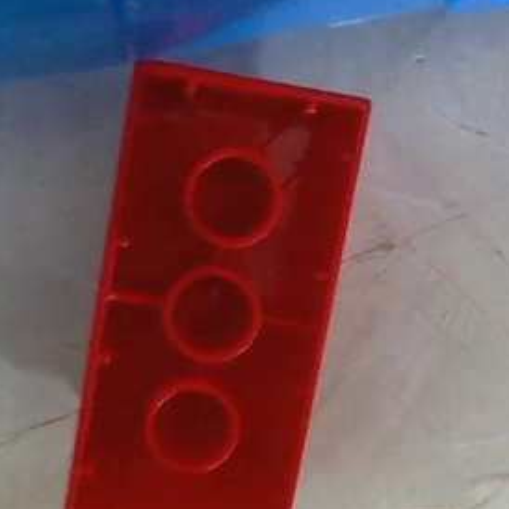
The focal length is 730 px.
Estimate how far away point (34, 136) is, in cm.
11.7
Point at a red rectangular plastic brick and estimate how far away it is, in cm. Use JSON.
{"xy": [236, 164], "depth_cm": 9.9}
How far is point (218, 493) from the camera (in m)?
0.103
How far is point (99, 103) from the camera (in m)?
0.117
